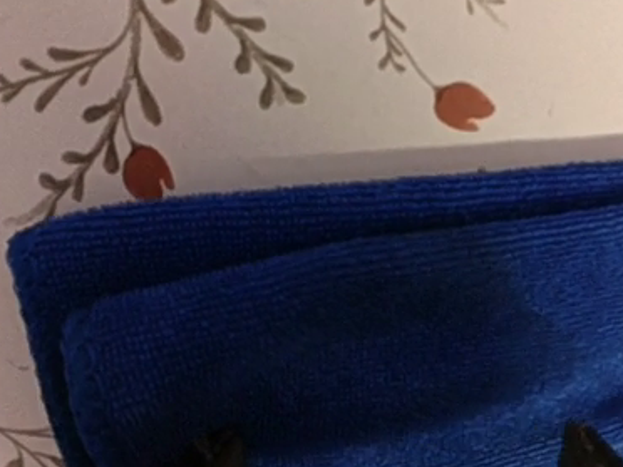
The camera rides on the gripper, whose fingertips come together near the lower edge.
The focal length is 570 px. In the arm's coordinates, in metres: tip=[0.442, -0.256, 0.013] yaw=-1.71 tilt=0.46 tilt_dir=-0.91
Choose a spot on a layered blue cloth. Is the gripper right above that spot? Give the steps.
Layered blue cloth: at (538, 327)
Where the gripper would land: (398, 452)
Offset right in the picture ~ 0.028 m
Offset up in the picture ~ 0.020 m
Picture right, in the arm's axes = (cos(yaw), sin(yaw)) = (cos(-1.71), sin(-1.71)) = (-0.139, -0.990)
Picture up, in the arm's axes = (-sin(yaw), cos(yaw)) = (0.990, -0.139)
Move = offset right * picture right + offset up * picture up = 0.028 * (-0.139, -0.990) + 0.020 * (0.990, -0.139) = (0.016, -0.031) m
New position = tip + move = (0.442, -0.256) + (0.016, -0.031) = (0.458, -0.287) m
Length of the move = sqrt(0.016**2 + (-0.031)**2) = 0.035 m
Lined up (within 0.02 m)? 0.035 >= 0.02, so no
